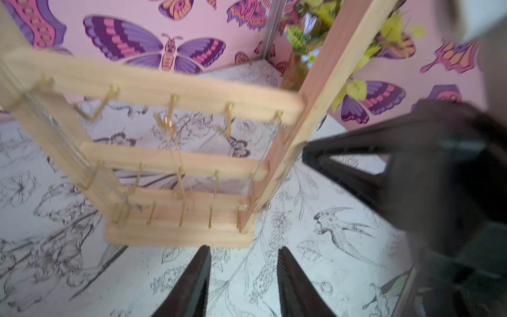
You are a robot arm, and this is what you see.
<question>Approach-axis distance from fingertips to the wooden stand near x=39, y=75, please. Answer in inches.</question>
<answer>That'd be 2.3 in.</answer>
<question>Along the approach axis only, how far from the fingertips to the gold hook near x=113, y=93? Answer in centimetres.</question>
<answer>Close to 6.3 cm.</answer>
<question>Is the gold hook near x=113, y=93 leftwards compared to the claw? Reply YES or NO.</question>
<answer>YES.</answer>
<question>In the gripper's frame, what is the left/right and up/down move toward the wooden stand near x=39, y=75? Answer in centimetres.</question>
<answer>You'd move 12.9 cm left and 8.0 cm up.</answer>
